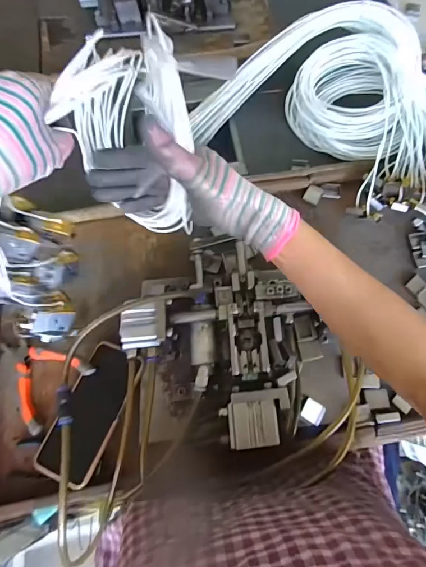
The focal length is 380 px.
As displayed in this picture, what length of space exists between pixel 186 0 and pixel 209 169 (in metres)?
0.625

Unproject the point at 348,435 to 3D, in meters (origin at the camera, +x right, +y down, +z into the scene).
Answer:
(0.160, 0.175, 0.446)

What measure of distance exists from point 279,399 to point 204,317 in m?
0.143

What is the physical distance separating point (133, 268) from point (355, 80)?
49.8cm

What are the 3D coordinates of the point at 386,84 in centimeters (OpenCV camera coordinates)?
(26.5, -30.3, 51.3)

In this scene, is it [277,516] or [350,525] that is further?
[277,516]

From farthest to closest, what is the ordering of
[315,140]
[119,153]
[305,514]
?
[315,140] → [119,153] → [305,514]

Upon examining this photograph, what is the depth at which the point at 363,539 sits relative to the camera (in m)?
0.253

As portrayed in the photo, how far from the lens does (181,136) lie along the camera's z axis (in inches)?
11.80

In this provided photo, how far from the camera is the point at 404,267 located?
574mm

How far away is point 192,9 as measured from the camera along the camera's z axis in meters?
0.715

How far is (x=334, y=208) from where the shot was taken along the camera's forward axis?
59.7 centimetres

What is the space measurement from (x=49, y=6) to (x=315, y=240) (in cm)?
88.9

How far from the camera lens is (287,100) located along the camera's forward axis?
653mm

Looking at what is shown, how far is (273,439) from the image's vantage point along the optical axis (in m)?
0.467

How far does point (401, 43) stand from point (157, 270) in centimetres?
50.7

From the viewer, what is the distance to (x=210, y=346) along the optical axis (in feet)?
1.714

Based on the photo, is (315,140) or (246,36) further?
(246,36)

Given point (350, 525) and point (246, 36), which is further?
point (246, 36)

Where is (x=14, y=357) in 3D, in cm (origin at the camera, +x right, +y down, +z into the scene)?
(-27.0, 9.7, 57.6)

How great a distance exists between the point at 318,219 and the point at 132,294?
0.318 m

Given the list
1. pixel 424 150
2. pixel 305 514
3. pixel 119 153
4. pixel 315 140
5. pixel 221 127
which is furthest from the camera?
pixel 221 127

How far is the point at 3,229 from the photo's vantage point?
40.9 centimetres
